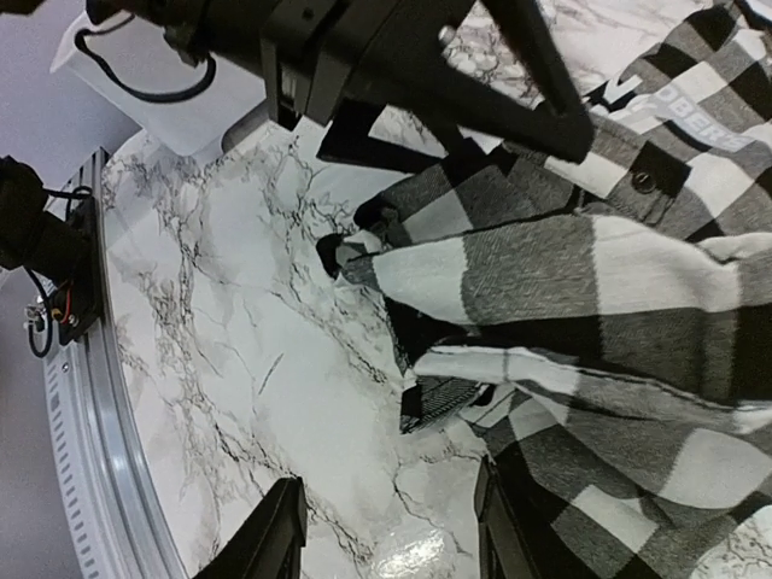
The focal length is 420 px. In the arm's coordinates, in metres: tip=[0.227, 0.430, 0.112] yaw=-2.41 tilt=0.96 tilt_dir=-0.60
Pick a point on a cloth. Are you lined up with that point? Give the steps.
Cloth: pixel (580, 308)
Where the gripper would land if lowered vertically: (449, 486)
Gap right in the picture ≈ 0.056 m
Gap up in the picture ≈ 0.045 m
Picture right, in the arm's axes = (cos(yaw), sin(yaw)) = (cos(-2.41), sin(-2.41)) = (-0.744, -0.668)
Picture up, in the arm's axes = (-sin(yaw), cos(yaw)) = (0.668, -0.744)
Move = gap right * picture right + gap up * picture up = 0.056 * (-0.744, -0.668) + 0.045 * (0.668, -0.744) = (-0.012, -0.071) m
Target = tip + move = (0.227, 0.430) + (-0.012, -0.071) = (0.215, 0.359) m
Distance to move = sqrt((-0.012)^2 + (-0.071)^2) = 0.072 m
Lined up (within 0.02 m)? 0.072 >= 0.02, so no
